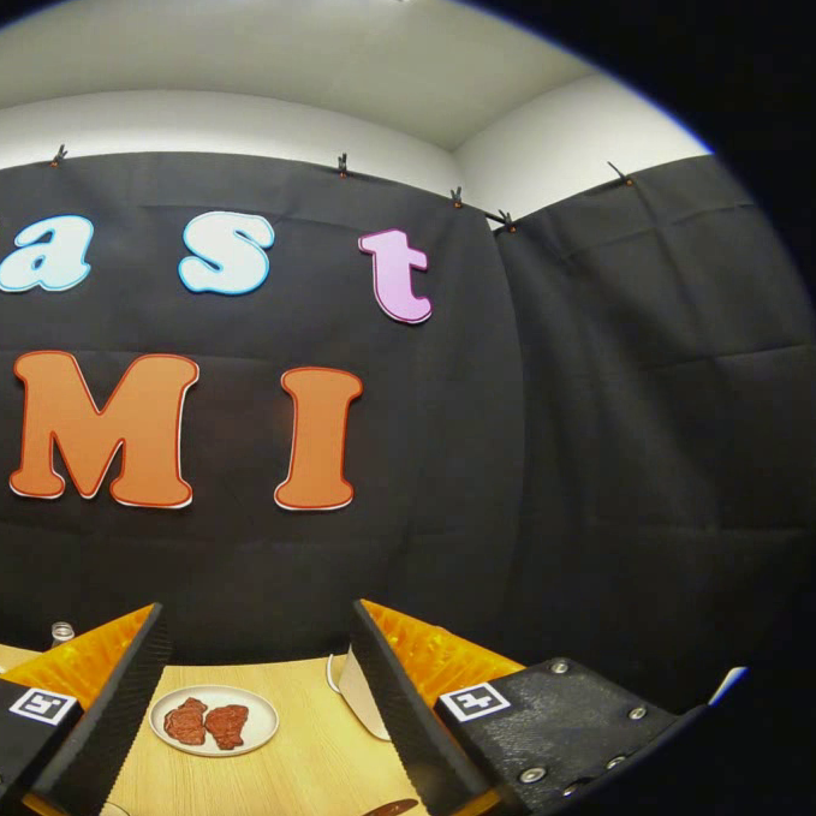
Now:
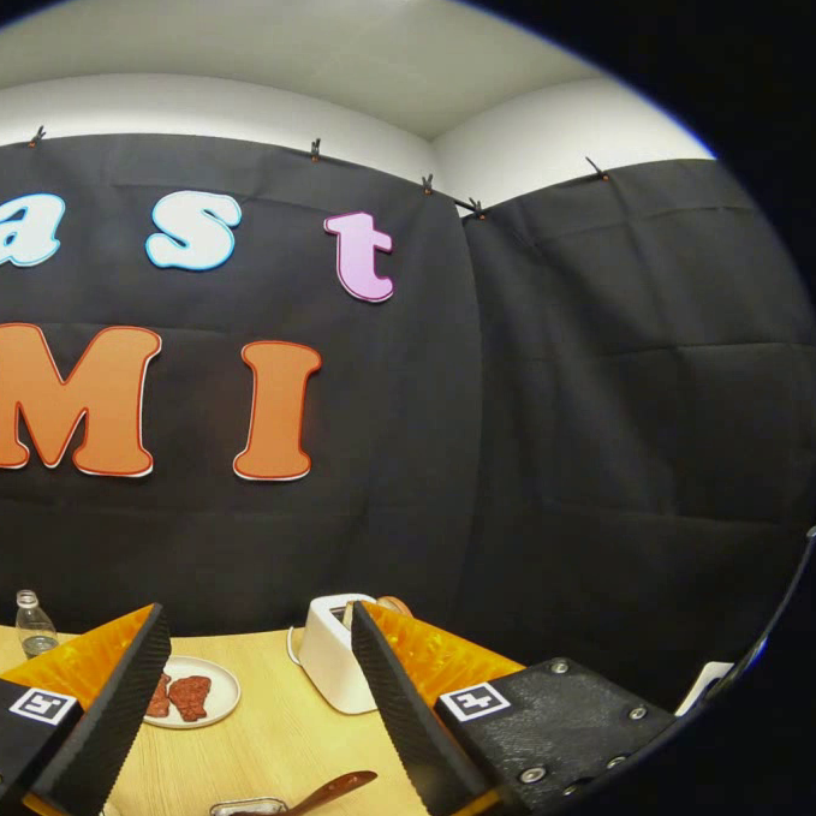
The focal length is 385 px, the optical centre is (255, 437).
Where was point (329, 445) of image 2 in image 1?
[372, 473]
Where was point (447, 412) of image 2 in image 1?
[489, 435]
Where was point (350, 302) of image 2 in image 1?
[388, 324]
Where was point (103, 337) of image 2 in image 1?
[139, 365]
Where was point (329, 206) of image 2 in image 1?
[362, 224]
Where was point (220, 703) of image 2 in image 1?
[257, 732]
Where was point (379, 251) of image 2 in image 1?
[414, 270]
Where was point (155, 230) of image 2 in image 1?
[187, 252]
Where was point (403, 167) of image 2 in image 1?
[429, 180]
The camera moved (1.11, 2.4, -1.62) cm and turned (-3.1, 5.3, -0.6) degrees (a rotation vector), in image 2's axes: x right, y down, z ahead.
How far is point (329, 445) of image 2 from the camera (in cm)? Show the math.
In image 1: (372, 473)
Lens distortion: small
Without the rotation = (372, 473) rotated by (3.1, -5.3, 0.6) degrees = (333, 452)
Disparity in y = 452 − 445 = 7 px, too small to triangulate
Depth by eye ≈ 79.8 cm
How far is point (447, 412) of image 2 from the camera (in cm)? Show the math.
In image 1: (489, 435)
Lens distortion: too large to triangulate
Depth by eye ≈ 88.3 cm
